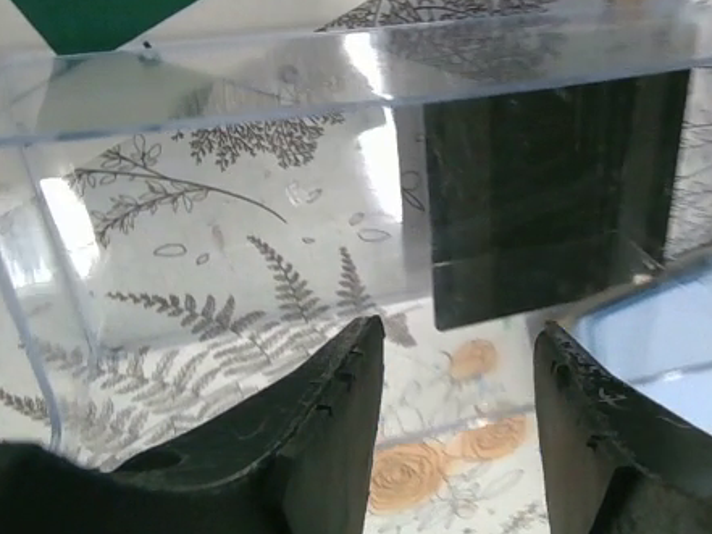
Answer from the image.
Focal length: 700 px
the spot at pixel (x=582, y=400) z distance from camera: 9.3 centimetres
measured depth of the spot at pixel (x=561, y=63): 15.7 centimetres
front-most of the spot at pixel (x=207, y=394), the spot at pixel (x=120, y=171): the spot at pixel (x=120, y=171)
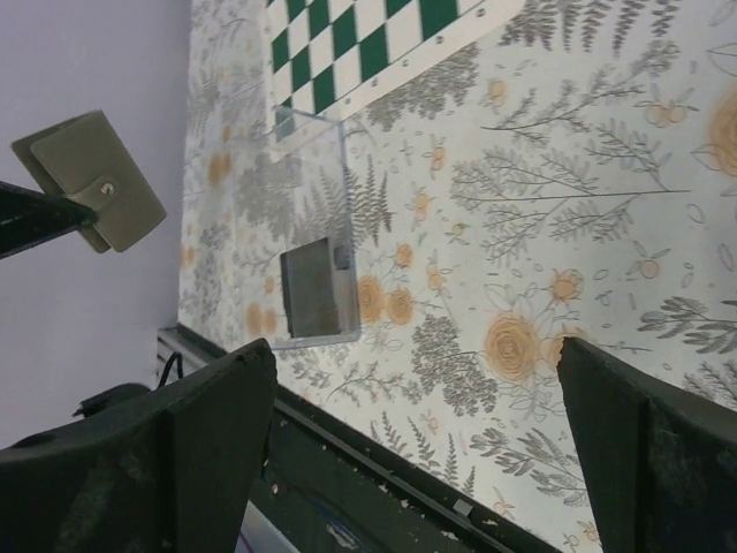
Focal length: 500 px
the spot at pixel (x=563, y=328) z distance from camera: 27.4 centimetres
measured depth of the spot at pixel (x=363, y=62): 42.1 centimetres
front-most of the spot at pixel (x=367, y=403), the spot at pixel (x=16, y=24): the spot at pixel (x=367, y=403)
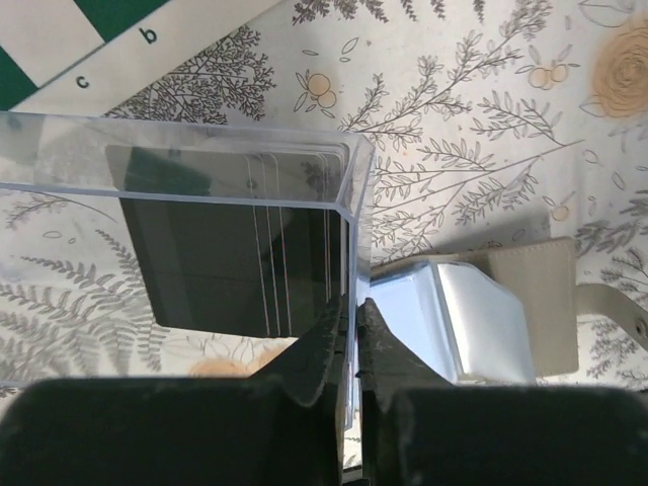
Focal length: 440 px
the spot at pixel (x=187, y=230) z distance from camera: 18.0 centimetres
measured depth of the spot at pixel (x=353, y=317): 11.9 centimetres
